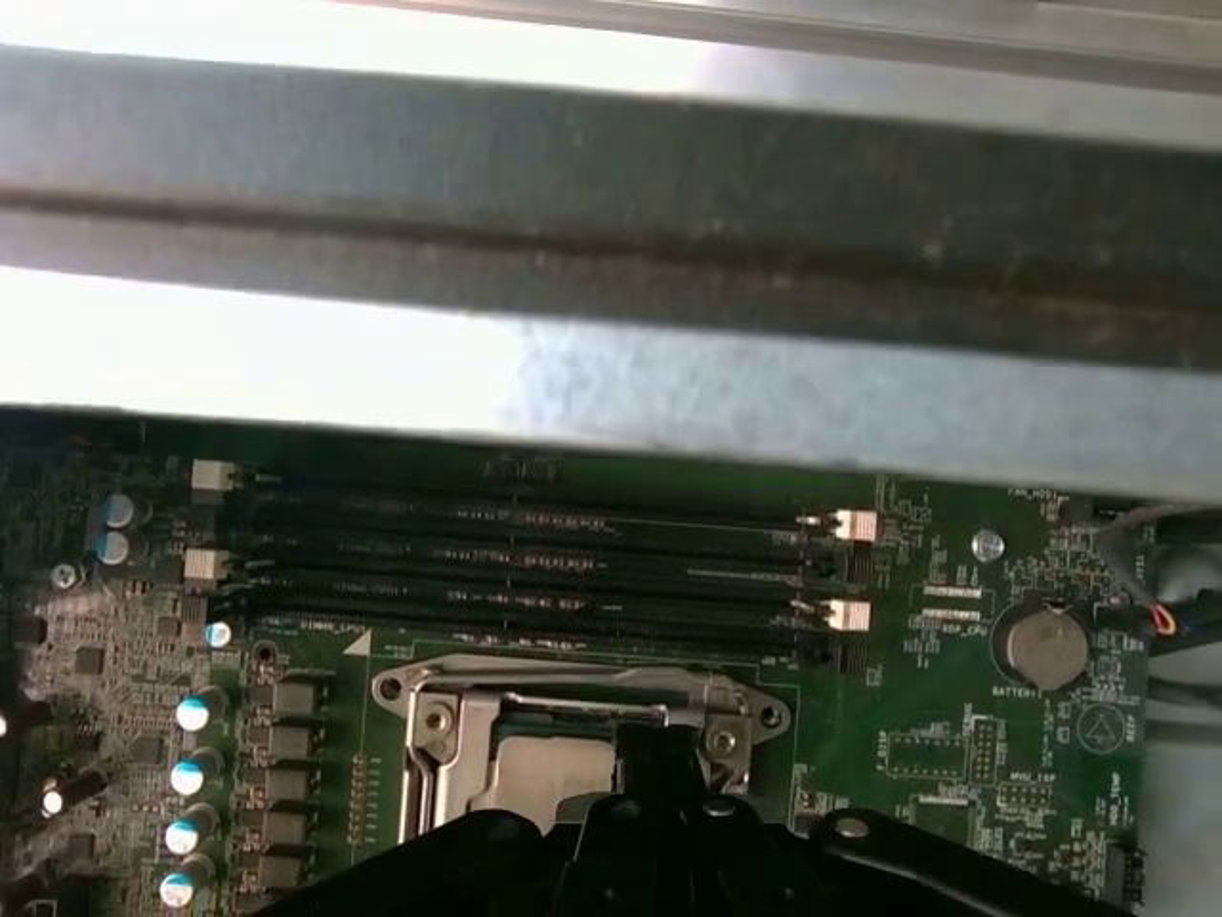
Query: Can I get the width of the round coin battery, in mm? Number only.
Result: 24
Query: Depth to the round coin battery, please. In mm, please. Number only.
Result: 184
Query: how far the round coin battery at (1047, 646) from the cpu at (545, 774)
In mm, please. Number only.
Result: 126
